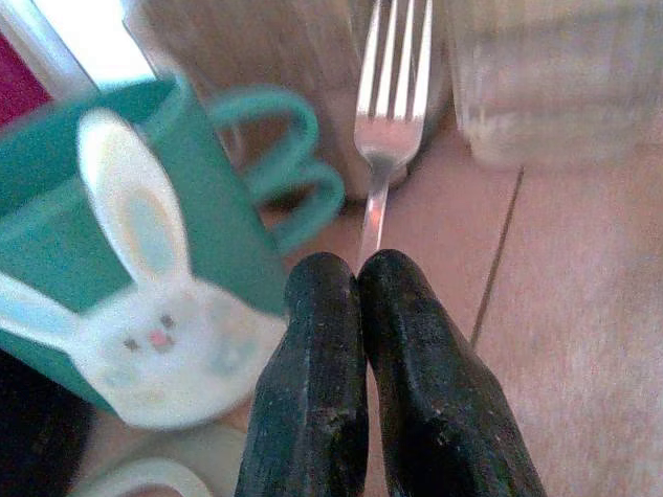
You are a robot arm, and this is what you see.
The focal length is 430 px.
Q1. Of the two, the surface at (371,263) and the surface at (378,340), which is closest to the camera?
A1. The surface at (378,340)

Q2. Does the gap between the lens and the surface at (415,175) exceed 40 centimetres? Answer yes or no.
A2. No

Q3. Tell me the distance from the camera to the surface at (162,369). Measure in cm. Don't use digits.
A3. Ten centimetres

Q4. Along the viewing direction, how far away is the surface at (170,62)? Measure in cm. Don't use digits.
A4. Sixteen centimetres

Q5. What is the distance between the surface at (170,62) and the surface at (586,385), measured point to point? Measure in cm. Don't use digits.
A5. Eighteen centimetres

